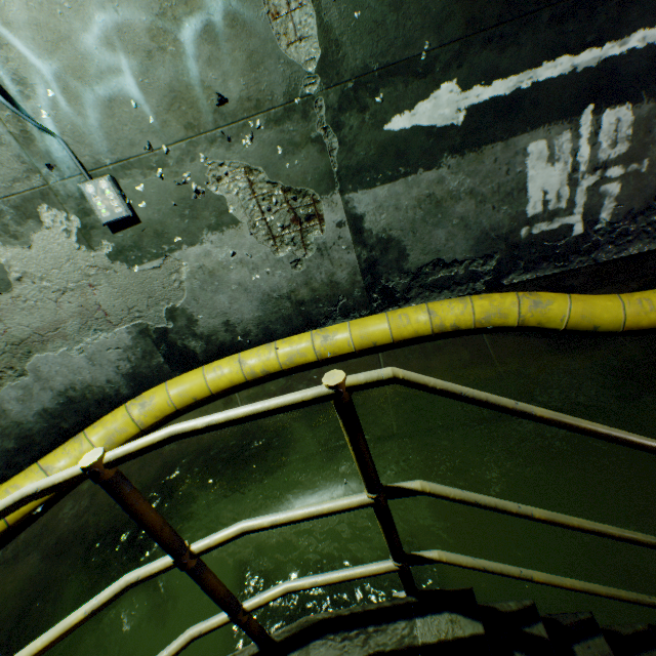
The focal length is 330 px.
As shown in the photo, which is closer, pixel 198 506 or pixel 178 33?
pixel 178 33

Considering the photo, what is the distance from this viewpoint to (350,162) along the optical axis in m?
3.44

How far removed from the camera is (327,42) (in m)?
2.82

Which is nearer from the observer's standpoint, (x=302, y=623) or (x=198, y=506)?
(x=302, y=623)

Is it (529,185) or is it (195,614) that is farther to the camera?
(529,185)

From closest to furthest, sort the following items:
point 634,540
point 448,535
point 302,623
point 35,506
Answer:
point 634,540 → point 302,623 → point 448,535 → point 35,506

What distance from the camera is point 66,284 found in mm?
3480

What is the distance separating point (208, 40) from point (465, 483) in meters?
4.31

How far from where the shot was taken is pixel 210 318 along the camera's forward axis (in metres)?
4.17

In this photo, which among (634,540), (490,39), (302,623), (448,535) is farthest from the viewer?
(490,39)

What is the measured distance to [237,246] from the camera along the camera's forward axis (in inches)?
151

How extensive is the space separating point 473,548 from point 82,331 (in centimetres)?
433

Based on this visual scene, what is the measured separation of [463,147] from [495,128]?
1.05ft

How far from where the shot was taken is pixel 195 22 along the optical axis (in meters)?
2.60

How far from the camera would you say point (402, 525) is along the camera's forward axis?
2695mm

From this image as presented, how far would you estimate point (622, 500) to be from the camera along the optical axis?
7.86ft

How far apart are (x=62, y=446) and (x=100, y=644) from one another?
1945 millimetres

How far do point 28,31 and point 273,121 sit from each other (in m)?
1.84

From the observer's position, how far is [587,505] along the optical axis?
2432 mm

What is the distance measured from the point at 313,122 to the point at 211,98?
955mm

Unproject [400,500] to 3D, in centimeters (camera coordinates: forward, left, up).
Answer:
(288, -63, -151)

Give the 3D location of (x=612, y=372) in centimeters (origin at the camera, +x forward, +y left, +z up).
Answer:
(320, -278, -44)

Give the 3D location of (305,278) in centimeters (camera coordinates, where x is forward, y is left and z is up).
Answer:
(410, 28, 62)
